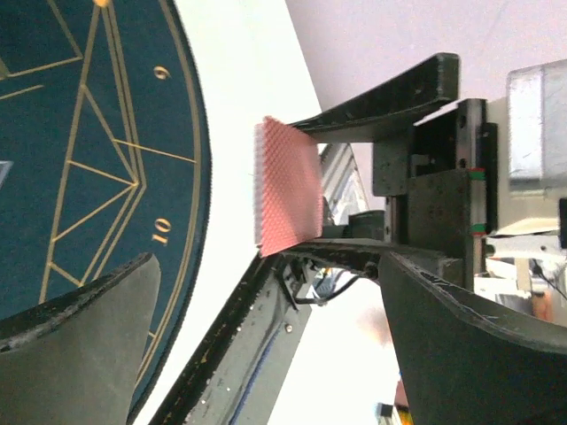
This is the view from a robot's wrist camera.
The spot at (x=40, y=54) has a depth from the camera of 25.3 centimetres.
From where the picture was taken, the spot at (x=410, y=227) is about 21.0 centimetres away.
The depth of the spot at (x=374, y=346) is 82.6 centimetres.
The spot at (x=144, y=146) sits 32.5 centimetres from the camera.
The distance between the lens and the spot at (x=386, y=171) is 23.8 centimetres.
The z-distance from the camera to the spot at (x=109, y=209) is 28.9 centimetres.
The depth of the spot at (x=48, y=102) is 25.5 centimetres.
As the crow flies, the spot at (x=48, y=102) to the spot at (x=410, y=227) is 25.0 centimetres.
